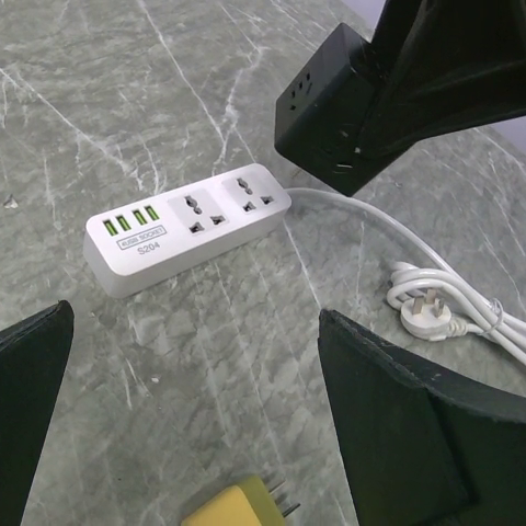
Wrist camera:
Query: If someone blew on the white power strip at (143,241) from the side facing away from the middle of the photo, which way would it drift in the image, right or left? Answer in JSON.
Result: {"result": "right"}
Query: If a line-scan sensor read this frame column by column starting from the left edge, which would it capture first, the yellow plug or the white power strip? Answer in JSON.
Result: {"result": "the white power strip"}
